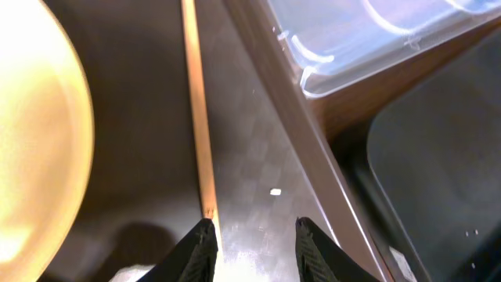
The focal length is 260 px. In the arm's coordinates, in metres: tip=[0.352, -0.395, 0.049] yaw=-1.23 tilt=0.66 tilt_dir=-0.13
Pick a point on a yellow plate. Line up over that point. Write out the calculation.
Yellow plate: pixel (45, 108)
Going straight down, the gripper lands at: (221, 212)
Offset right in the image ≈ -0.084 m
Offset up in the image ≈ 0.050 m
Image right, in the arm's axes = (cos(yaw), sin(yaw)) = (cos(-1.23), sin(-1.23)) = (0.334, -0.942)
Image up, in the arm's axes = (-sin(yaw), cos(yaw)) = (0.942, 0.334)
Move = offset right × image right + offset up × image up = -0.084 × (0.334, -0.942) + 0.050 × (0.942, 0.334) = (0.019, 0.096) m
Target = tip + move = (0.352, -0.395) + (0.019, 0.096) = (0.371, -0.299) m
Length of the move = √(0.019² + 0.096²) = 0.098 m
Lined up to begin with (within 0.02 m)? 0.098 ≥ 0.02, so no
